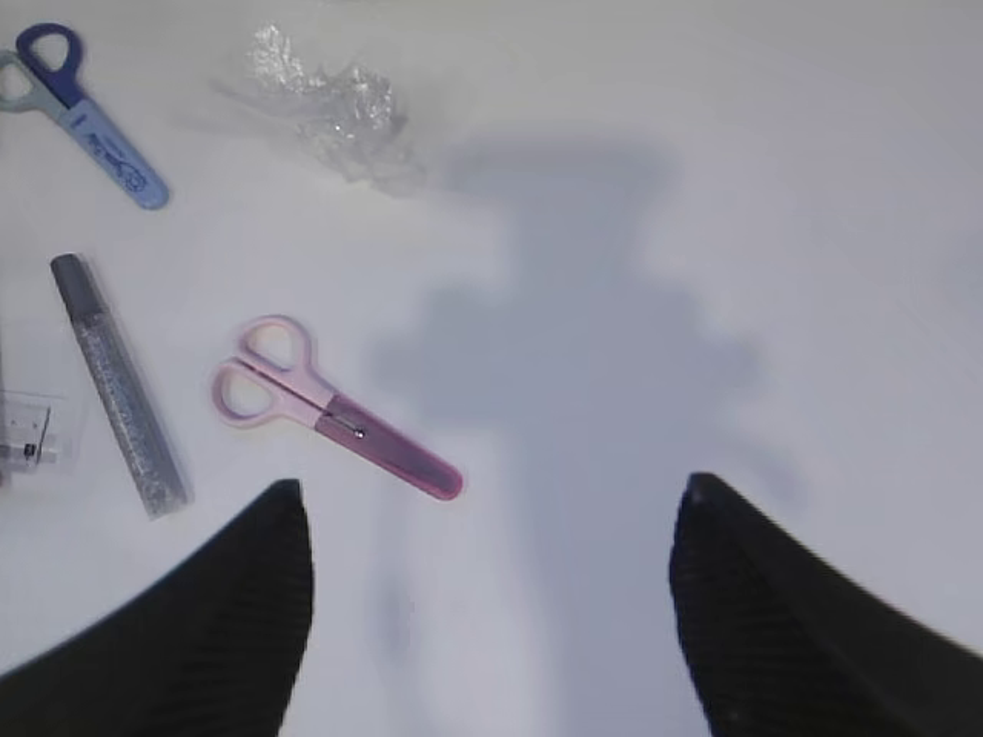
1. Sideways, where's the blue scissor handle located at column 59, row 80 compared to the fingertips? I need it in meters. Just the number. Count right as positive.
-0.20
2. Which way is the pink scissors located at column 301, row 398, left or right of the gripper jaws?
left
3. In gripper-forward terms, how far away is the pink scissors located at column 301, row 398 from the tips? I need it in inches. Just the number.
8
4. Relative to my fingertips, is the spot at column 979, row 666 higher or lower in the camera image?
lower
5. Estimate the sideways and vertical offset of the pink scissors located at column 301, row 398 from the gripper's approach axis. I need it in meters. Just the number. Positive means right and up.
-0.08, -0.09
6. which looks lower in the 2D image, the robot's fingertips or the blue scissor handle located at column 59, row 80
the robot's fingertips
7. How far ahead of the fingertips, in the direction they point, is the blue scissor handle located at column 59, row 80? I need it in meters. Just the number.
0.30
